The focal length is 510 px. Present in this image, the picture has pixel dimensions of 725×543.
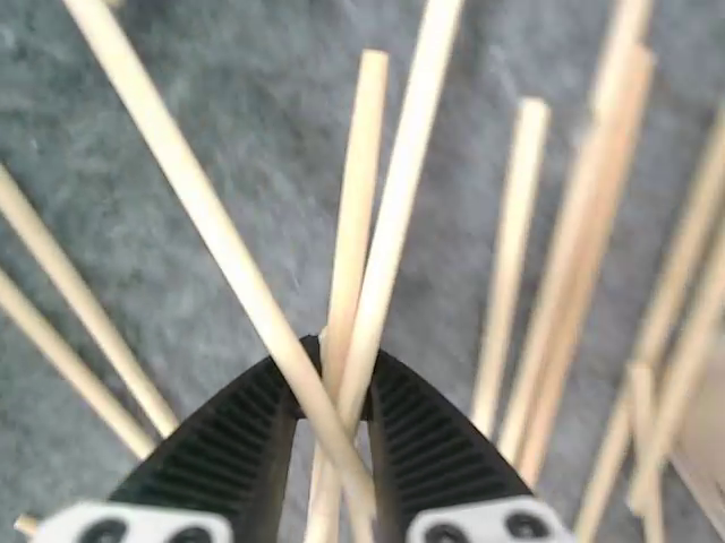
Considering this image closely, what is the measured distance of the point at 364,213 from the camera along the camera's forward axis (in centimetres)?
11.7

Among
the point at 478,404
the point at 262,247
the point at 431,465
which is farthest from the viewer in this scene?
the point at 478,404

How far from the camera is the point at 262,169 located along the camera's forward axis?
0.378 feet

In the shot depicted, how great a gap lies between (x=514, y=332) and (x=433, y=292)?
25 mm

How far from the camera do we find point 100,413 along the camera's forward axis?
0.149m

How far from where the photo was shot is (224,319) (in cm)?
13.4

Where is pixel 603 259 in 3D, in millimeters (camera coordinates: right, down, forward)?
(56, -3, 126)

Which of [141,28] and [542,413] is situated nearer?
[141,28]

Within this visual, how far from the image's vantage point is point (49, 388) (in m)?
0.144

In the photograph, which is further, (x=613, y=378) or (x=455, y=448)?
(x=613, y=378)

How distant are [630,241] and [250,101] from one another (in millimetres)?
94

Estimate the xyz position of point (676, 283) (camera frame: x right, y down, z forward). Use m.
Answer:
(0.074, 0.003, 0.126)

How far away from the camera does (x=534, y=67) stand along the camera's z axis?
0.347 feet

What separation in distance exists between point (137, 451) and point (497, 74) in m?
0.141

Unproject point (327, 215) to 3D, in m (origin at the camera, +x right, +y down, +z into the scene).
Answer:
(-0.011, -0.013, 0.120)

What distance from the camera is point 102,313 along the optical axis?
0.431ft

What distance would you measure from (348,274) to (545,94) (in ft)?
0.190

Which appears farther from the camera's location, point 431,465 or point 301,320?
point 301,320

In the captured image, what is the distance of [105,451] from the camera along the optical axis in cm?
15.6

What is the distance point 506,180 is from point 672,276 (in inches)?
1.92

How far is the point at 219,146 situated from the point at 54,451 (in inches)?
4.43

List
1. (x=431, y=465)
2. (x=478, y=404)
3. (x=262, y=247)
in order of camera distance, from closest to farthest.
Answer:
(x=431, y=465), (x=262, y=247), (x=478, y=404)

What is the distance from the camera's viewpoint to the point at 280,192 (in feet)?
0.386
